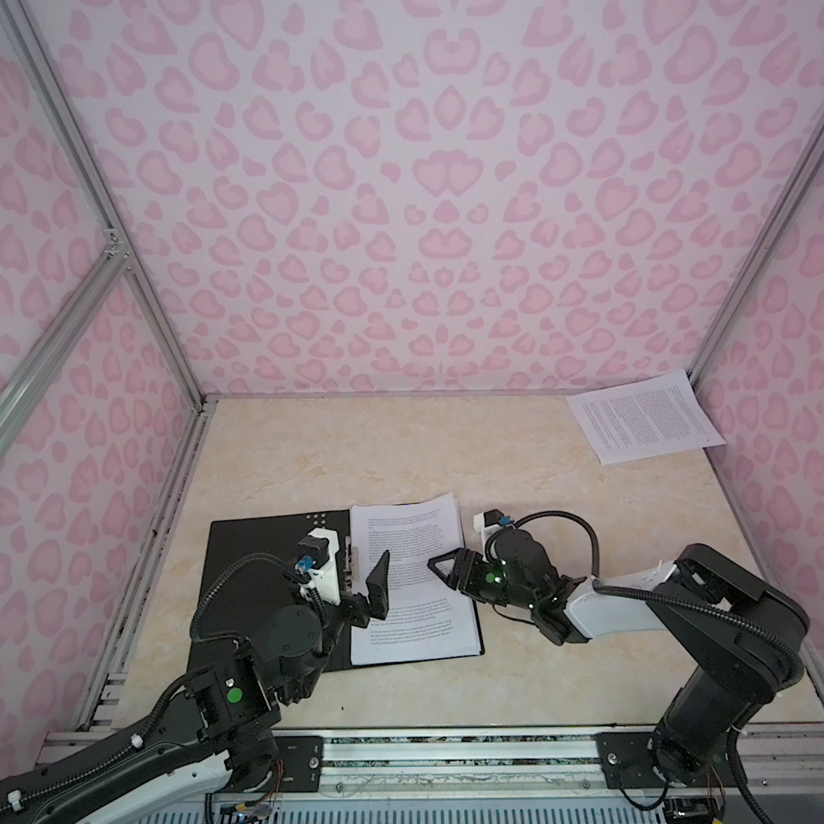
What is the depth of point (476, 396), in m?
1.23
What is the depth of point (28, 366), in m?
0.73
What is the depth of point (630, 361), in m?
1.21
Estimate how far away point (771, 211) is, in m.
0.93
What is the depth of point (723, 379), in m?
1.15
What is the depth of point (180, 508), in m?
1.05
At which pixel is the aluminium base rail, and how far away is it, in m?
(773, 759), 0.762 m
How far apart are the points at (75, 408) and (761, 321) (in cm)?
127.8
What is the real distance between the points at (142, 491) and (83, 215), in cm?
52.2
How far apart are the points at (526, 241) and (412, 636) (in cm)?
75.3
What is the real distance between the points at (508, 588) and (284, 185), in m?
0.78
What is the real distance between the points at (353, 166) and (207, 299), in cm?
41.6
